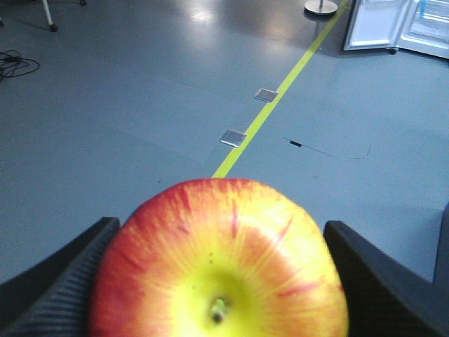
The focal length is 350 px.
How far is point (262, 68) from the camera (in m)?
2.37
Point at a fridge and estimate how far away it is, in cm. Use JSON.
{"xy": [412, 24], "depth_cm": 239.8}
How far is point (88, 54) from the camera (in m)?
2.52
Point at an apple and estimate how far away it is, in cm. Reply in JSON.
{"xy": [219, 258], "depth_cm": 9.2}
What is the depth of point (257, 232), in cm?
9.4
